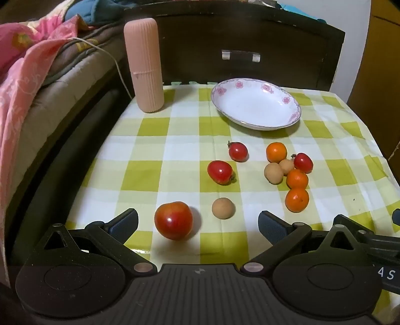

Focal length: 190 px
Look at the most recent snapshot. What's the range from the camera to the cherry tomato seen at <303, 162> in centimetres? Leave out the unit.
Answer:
25.9
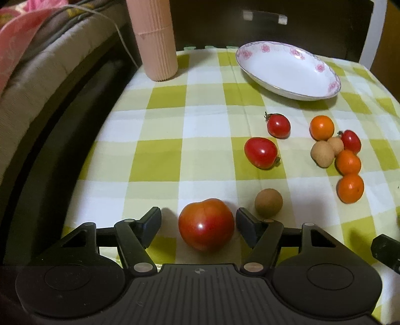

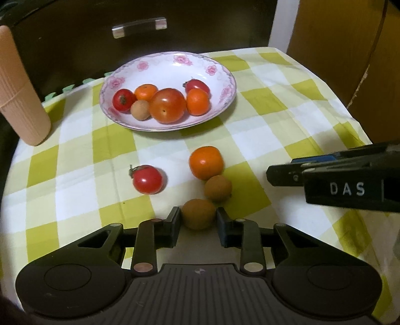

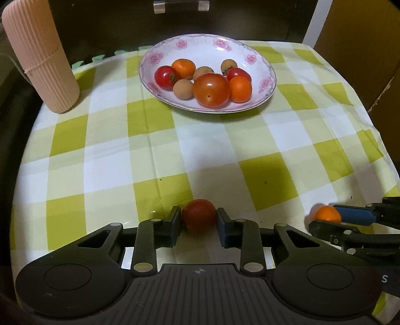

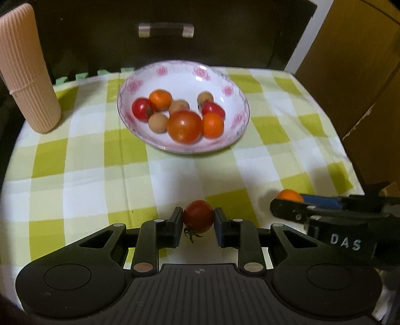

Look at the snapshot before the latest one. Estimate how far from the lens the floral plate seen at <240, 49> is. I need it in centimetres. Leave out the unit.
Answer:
25.4
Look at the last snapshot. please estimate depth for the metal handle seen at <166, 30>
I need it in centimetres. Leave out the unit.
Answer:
23.7
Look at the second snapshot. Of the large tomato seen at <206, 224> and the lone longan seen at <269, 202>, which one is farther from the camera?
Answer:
lone longan
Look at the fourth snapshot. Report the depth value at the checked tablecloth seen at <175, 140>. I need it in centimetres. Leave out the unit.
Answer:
20.5
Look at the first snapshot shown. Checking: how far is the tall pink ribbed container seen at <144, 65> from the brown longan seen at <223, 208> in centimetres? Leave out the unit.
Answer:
26.6
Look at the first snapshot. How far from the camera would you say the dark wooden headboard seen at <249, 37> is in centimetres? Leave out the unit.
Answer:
34.5
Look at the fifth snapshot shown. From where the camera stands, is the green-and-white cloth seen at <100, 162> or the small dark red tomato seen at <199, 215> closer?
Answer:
small dark red tomato
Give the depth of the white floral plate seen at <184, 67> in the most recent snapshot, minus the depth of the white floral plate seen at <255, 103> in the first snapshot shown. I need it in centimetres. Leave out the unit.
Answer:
-9.3
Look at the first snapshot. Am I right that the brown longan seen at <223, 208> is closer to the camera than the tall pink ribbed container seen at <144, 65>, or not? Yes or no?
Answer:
Yes
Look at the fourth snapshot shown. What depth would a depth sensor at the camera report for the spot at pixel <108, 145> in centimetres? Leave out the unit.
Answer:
19.6
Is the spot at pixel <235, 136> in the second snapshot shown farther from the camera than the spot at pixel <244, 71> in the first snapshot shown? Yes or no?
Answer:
No
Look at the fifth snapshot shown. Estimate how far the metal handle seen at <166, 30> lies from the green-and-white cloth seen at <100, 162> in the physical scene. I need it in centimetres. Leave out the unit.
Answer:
22.9
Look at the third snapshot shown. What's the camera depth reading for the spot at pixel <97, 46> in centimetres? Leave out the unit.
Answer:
24.1
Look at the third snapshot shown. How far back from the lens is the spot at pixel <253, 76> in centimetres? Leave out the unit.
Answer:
29.4
